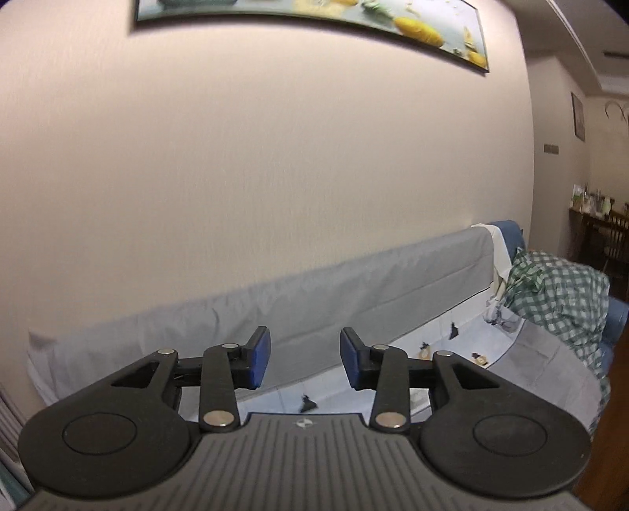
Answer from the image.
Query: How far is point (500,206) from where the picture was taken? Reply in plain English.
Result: The distance from the camera to point (500,206) is 1251 mm.
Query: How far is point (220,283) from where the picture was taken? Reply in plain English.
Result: The distance from the camera to point (220,283) is 767 mm.
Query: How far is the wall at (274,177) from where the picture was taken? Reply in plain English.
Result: The distance from the camera to the wall at (274,177) is 776 mm.
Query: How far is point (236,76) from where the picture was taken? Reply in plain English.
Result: The distance from the camera to point (236,76) is 665 mm.
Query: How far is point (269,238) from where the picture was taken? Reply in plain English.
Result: The distance from the camera to point (269,238) is 803 mm.
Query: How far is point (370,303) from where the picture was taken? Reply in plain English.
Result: The distance from the camera to point (370,303) is 830 mm.
